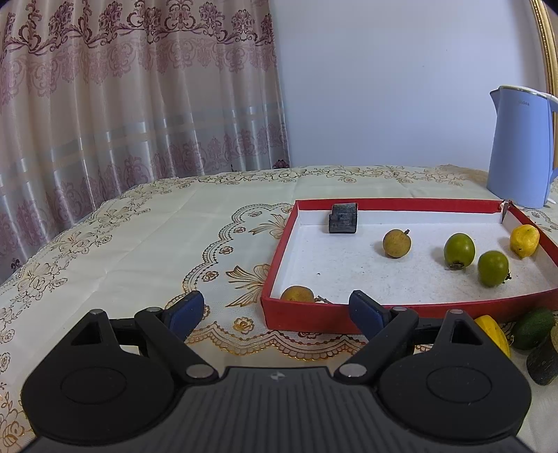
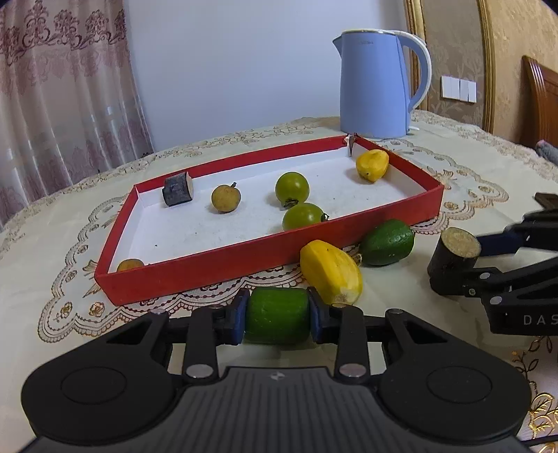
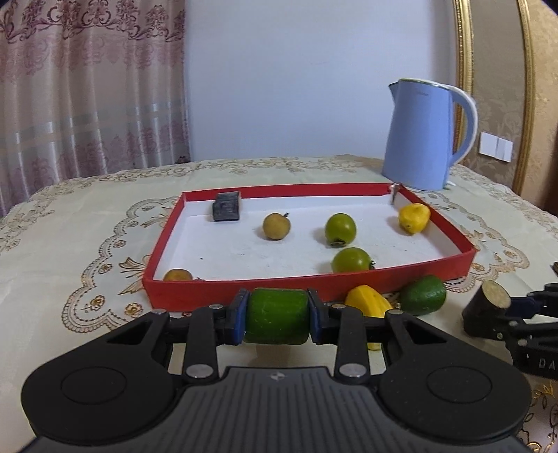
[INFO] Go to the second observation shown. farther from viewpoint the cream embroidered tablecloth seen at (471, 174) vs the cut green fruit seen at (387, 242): cream embroidered tablecloth
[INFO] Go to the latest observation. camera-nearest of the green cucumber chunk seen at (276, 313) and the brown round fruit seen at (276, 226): green cucumber chunk
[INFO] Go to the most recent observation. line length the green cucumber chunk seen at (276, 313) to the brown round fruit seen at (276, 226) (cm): 15.7
